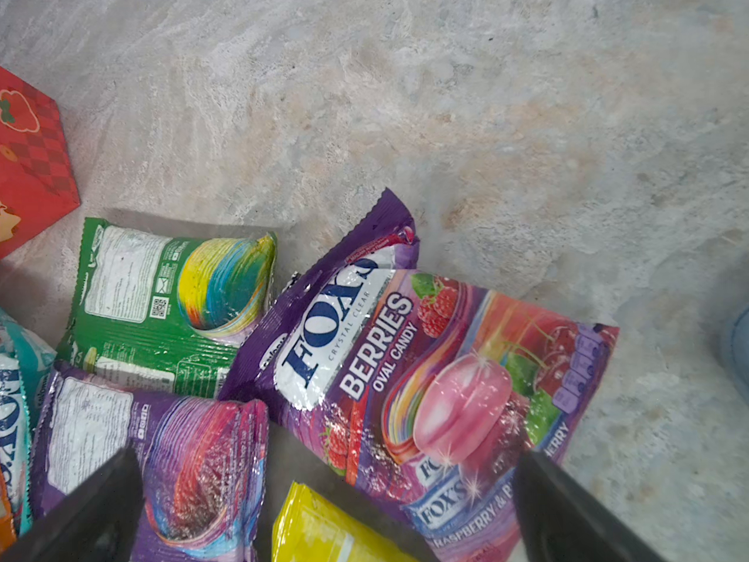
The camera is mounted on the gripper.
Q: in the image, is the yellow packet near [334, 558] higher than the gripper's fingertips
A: no
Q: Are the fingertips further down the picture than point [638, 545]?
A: no
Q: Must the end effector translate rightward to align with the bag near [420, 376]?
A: yes
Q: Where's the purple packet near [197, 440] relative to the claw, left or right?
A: left
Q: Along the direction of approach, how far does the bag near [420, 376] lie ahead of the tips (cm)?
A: about 7.9 cm
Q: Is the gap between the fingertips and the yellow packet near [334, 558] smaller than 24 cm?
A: yes
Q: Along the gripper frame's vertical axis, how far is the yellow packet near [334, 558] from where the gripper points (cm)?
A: 11.2 cm down
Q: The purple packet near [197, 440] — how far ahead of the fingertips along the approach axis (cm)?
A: about 7.5 cm
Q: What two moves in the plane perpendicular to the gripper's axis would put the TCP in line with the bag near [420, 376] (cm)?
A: 4.5 cm right and 4.8 cm down
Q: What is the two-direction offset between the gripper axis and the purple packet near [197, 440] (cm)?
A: 6.4 cm left and 8.4 cm down
